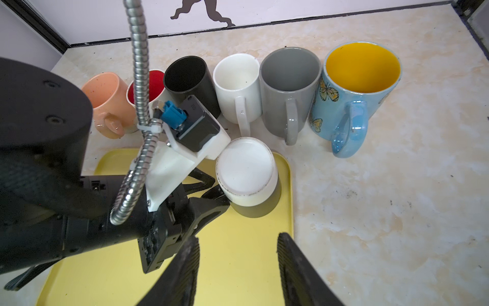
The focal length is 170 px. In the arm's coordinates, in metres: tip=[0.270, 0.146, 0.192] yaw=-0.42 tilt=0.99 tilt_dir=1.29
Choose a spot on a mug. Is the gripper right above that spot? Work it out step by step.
Mug: pixel (244, 164)
Going straight down, the gripper lands at: (261, 245)
Offset right in the picture ≈ -0.004 m
Offset up in the picture ≈ 0.076 m
Picture right, in the arm's axes = (cos(yaw), sin(yaw)) = (cos(-0.42), sin(-0.42)) = (0.913, -0.408)
Picture up, in the arm's axes = (-sin(yaw), cos(yaw)) = (0.408, 0.913)
Move = offset right * picture right + offset up * picture up = -0.004 * (0.913, -0.408) + 0.076 * (0.408, 0.913) = (0.027, 0.071) m
New position = tip + move = (0.270, 0.146) + (0.027, 0.071) = (0.297, 0.217) m
Length of the move = sqrt(0.027^2 + 0.071^2) = 0.076 m
Lined up (within 0.02 m)? 0.076 >= 0.02, so no
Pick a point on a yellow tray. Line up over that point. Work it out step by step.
Yellow tray: pixel (119, 264)
Going straight down, the gripper lands at: (261, 245)
Offset right in the picture ≈ -0.226 m
Offset up in the picture ≈ -0.022 m
Picture right, in the arm's axes = (cos(yaw), sin(yaw)) = (cos(-0.42), sin(-0.42)) = (0.913, -0.408)
Picture up, in the arm's axes = (-sin(yaw), cos(yaw)) = (0.408, 0.913)
Move = offset right * picture right + offset up * picture up = -0.226 * (0.913, -0.408) + (-0.022) * (0.408, 0.913) = (-0.215, 0.072) m
New position = tip + move = (0.270, 0.146) + (-0.215, 0.072) = (0.055, 0.218) m
Length of the move = sqrt((-0.215)^2 + 0.072^2) = 0.227 m
Lined up already (within 0.02 m)? 0.227 >= 0.02, so no
